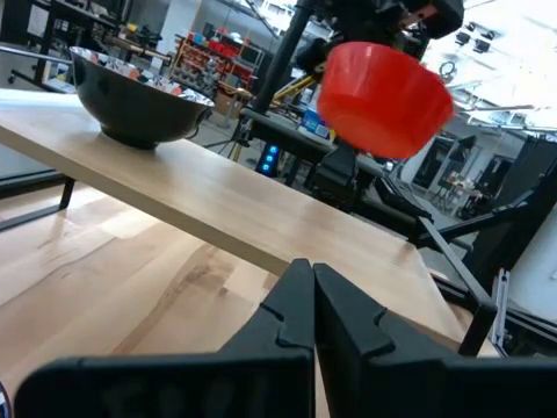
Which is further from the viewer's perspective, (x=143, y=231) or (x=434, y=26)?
(x=143, y=231)

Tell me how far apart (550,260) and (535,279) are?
0.219m

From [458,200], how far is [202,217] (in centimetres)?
384.1

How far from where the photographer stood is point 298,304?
7.6cm

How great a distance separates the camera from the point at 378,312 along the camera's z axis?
73 mm

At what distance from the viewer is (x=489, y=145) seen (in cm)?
371.3

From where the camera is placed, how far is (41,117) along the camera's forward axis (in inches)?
12.84

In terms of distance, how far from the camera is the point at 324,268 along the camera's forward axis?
0.100m

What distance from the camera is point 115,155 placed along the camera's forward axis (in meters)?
0.318

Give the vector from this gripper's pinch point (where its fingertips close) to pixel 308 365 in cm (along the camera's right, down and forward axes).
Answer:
(-0.8, -0.5, -7.3)

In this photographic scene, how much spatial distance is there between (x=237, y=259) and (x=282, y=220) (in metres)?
0.239

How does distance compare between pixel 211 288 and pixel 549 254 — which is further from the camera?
pixel 549 254

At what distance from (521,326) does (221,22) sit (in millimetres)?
3614

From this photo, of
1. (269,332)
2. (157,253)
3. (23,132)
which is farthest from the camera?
(157,253)

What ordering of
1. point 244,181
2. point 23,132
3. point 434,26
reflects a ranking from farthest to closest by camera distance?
1. point 244,181
2. point 434,26
3. point 23,132

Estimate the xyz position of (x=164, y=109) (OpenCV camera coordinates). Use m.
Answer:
(-0.101, -0.088, 0.334)

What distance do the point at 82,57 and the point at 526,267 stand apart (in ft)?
13.812

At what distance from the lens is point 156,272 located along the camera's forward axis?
1.501ft

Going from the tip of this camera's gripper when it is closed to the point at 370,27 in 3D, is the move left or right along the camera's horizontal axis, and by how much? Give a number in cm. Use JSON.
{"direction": "right", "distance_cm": 7.6}

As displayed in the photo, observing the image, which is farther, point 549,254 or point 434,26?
point 549,254

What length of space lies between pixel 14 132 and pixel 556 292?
13.904 feet

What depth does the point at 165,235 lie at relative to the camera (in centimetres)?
54.6

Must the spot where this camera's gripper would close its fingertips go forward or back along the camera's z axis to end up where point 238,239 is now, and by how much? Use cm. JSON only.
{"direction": "forward", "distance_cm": 15.4}

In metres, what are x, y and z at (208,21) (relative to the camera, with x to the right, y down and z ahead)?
(-0.679, -1.810, 3.636)

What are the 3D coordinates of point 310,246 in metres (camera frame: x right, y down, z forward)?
(0.026, 0.031, 0.310)

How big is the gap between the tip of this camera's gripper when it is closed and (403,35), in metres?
0.336

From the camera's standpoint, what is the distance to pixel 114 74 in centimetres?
30.7
